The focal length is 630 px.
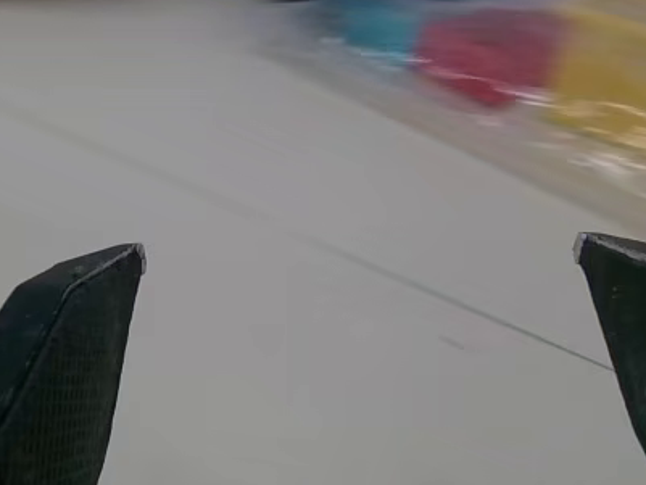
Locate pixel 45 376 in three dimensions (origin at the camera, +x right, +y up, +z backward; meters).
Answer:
(-0.030, -0.014, -0.067)

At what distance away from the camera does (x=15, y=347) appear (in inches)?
2.64

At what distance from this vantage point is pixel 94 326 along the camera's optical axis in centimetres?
8.2

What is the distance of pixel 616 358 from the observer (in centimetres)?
9.6

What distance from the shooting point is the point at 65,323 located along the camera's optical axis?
0.073 m

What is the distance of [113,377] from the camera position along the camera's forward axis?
90 mm

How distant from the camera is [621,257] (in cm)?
9.2

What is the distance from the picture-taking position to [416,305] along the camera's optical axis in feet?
0.942

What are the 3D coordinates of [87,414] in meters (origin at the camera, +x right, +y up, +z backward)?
(-0.029, -0.021, -0.079)

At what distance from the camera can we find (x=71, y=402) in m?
0.074

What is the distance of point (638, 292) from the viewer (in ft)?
0.288

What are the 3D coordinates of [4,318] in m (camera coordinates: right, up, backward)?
(-0.036, -0.009, -0.072)
